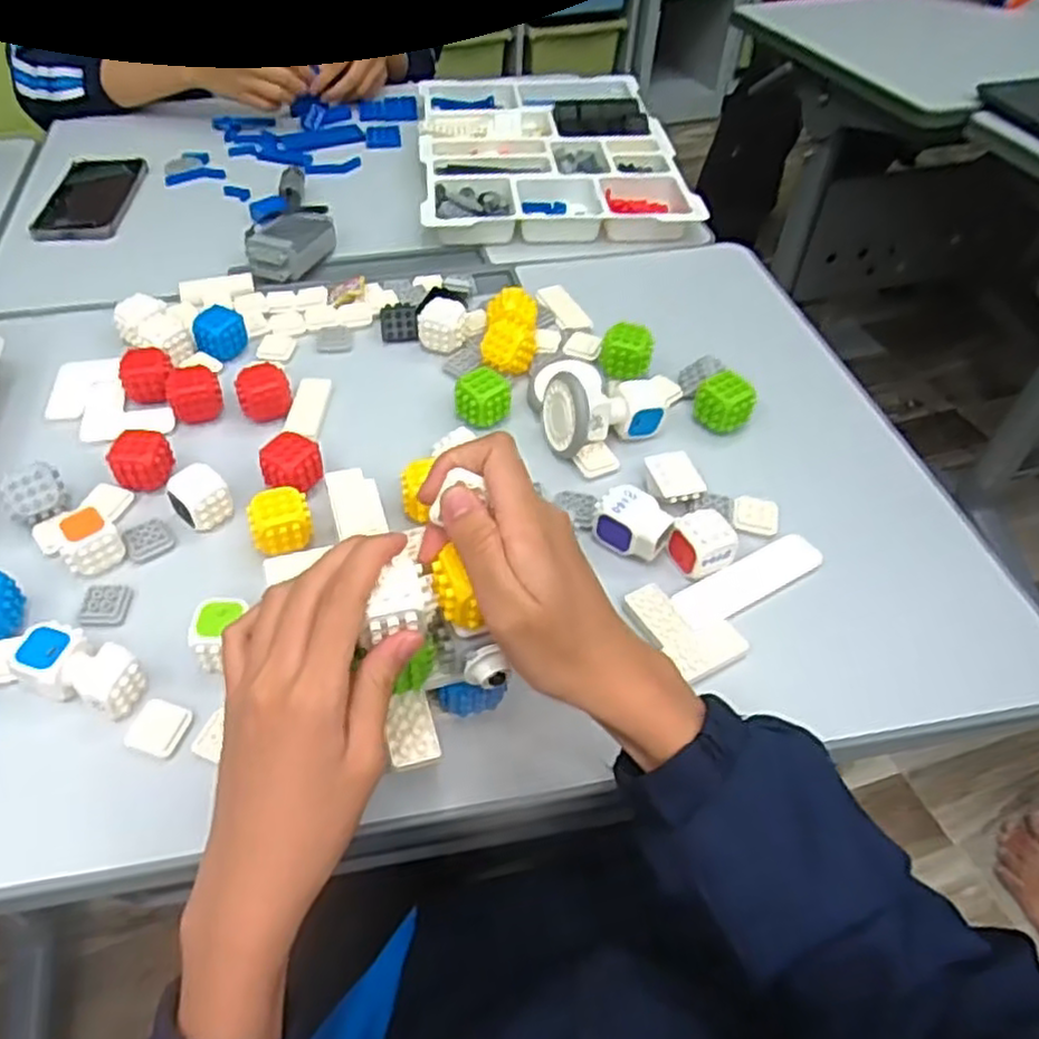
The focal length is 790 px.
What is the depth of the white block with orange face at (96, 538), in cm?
49.6
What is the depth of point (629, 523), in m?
0.482
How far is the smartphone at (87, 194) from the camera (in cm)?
83.4
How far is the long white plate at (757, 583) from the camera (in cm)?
48.8
